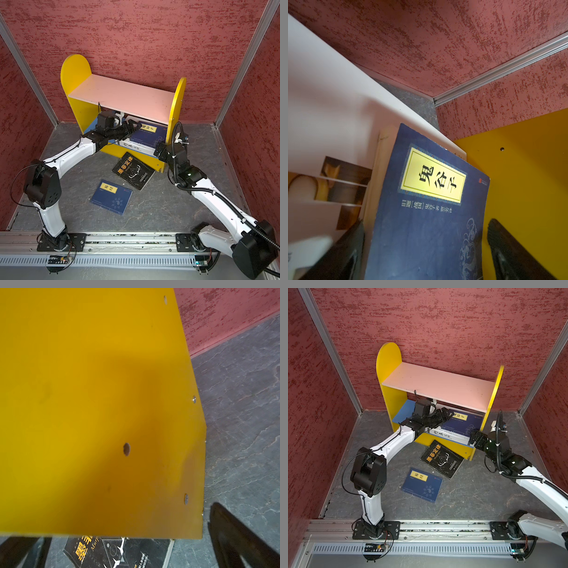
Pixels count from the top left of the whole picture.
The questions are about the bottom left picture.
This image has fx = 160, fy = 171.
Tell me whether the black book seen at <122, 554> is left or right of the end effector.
Should be left.
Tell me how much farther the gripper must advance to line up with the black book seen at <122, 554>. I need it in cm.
Around 9.4 centimeters forward.
